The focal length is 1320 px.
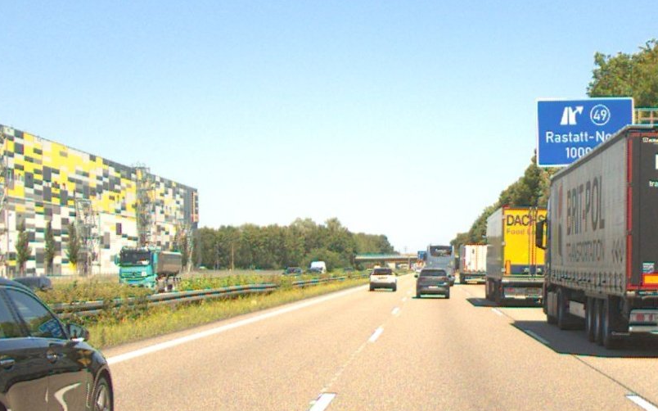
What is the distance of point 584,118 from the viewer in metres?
56.9

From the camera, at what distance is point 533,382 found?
17969mm

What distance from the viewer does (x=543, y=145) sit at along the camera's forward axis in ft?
187

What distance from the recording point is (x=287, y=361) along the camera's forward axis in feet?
72.4

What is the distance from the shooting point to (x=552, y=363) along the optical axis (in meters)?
21.5

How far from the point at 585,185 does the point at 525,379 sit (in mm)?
11834

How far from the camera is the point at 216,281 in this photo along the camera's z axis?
5144 centimetres

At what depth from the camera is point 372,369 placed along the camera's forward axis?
794 inches

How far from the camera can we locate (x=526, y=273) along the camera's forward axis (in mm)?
52646

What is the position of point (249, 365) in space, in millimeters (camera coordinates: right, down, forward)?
(-1245, 2406, 20989)

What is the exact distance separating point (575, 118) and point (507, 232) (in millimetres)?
7134

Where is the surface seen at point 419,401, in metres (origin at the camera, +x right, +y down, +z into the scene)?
(1.06, 2.20, 15.50)

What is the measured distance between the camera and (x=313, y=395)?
16.1m

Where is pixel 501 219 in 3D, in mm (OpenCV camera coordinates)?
(6947, 523, 52938)
